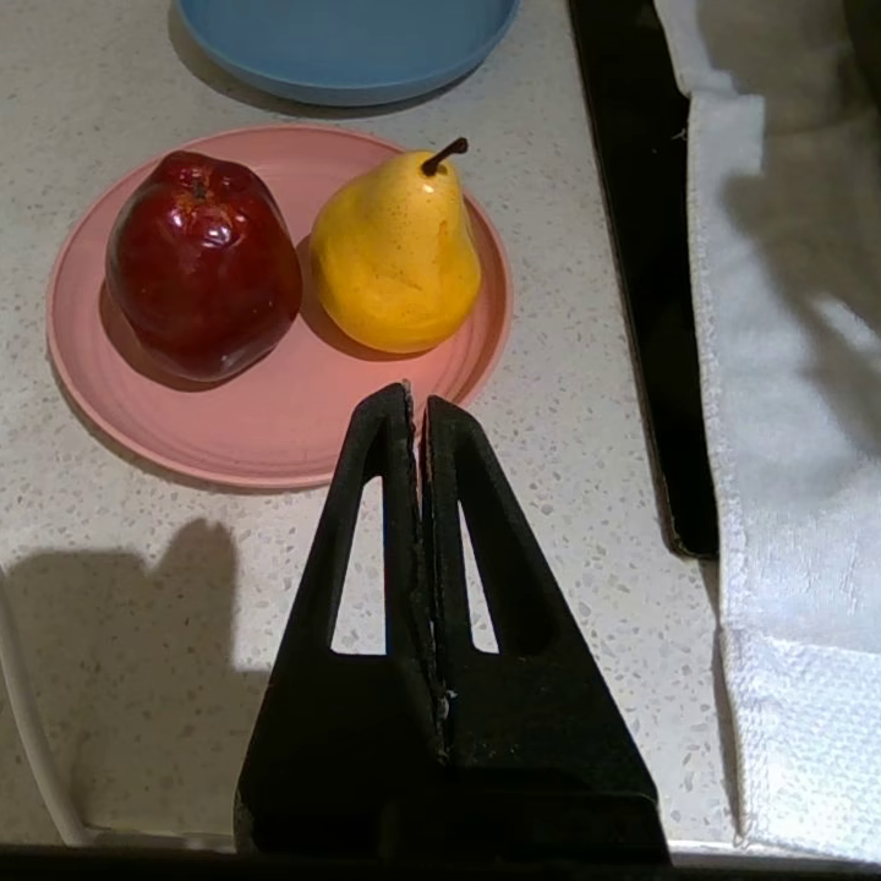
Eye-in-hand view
Were the yellow pear swapped with the red apple, would the yellow pear move toward the left side of the frame?
Options: no | yes
Answer: yes
Suppose this picture is shown in a mirrored, selfie-style preview. Does the red apple appear on the right or left side of the yellow pear?
Options: left | right
Answer: right
